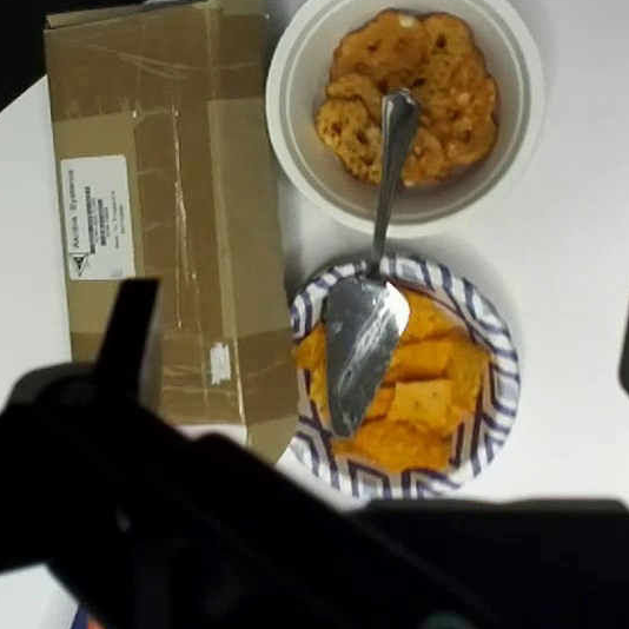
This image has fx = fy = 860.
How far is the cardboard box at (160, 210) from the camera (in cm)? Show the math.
Actual size ≈ 14.0 cm
Opposite edges: (63, 219), (275, 201)
Size in the image = sqrt((275 - 63)^2 + (219 - 201)^2) = 213 px
Distance from the camera = focal length * actual size / size in the image = 860 * 14.0 / 213 = 56.5 cm
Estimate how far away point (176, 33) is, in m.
0.506
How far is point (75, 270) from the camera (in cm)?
55.6
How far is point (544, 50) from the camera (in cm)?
52.0
